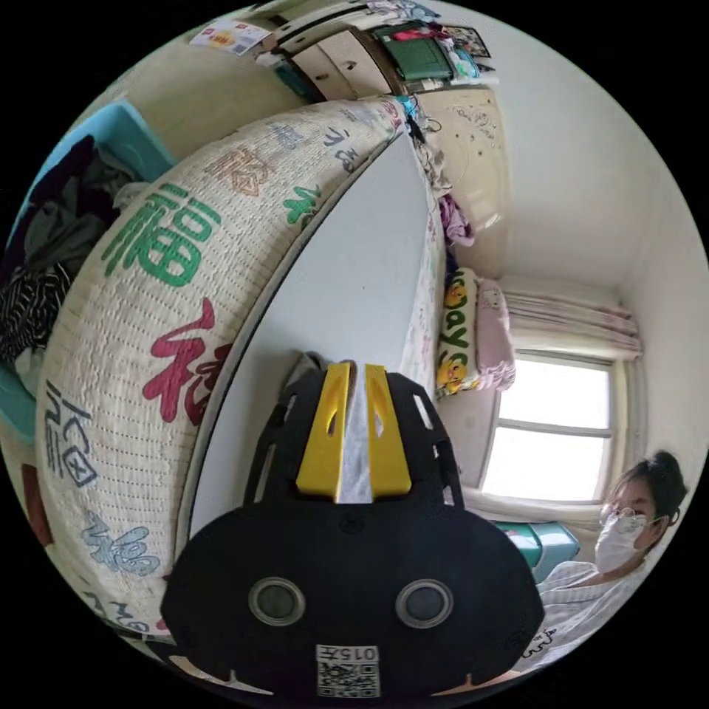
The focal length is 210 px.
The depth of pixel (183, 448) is 135mm.
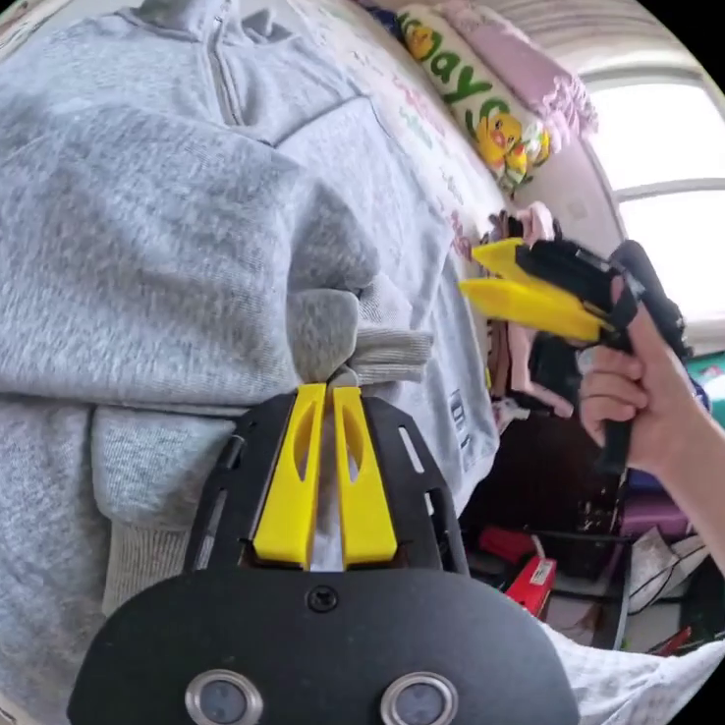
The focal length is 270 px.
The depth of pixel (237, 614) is 36mm.
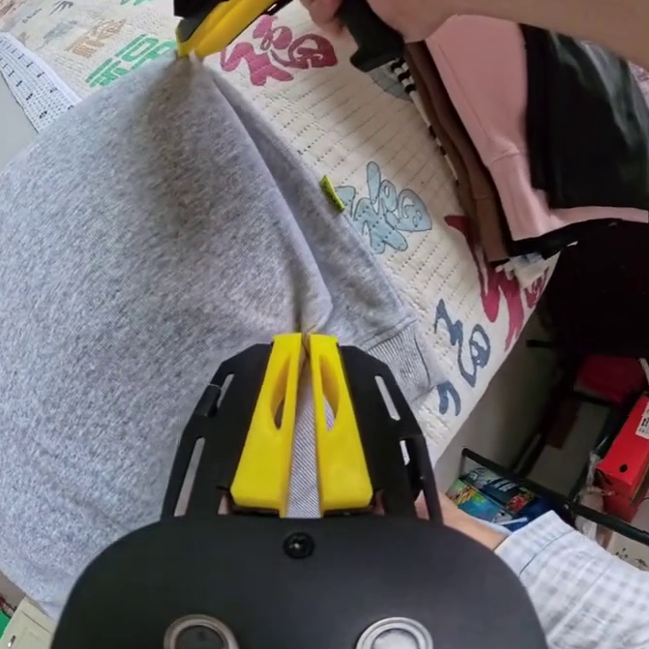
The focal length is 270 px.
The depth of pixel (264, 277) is 165mm.
